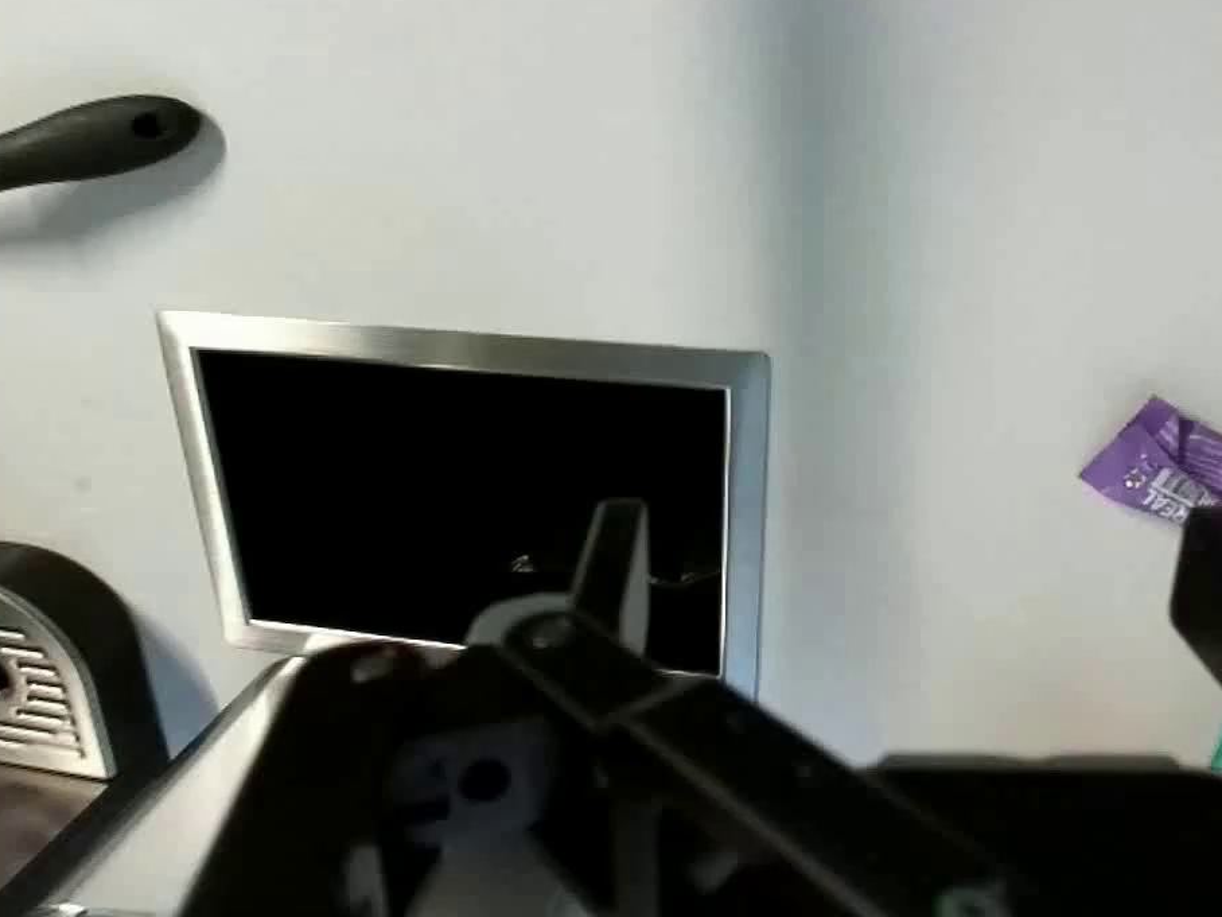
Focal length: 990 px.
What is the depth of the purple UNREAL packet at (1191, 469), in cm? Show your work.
True size ≈ 4.0 cm
Endpoints: (1169, 519), (1210, 427)
Size in pixels = √((1210 - 1169)² + (519 - 427)²) = 101 px
Distance = focal length × true size / size in pixels = 990 × 4.0 / 101 = 39.2 cm
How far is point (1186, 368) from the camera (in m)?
0.388
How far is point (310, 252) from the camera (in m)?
0.437
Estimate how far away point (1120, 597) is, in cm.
43.2
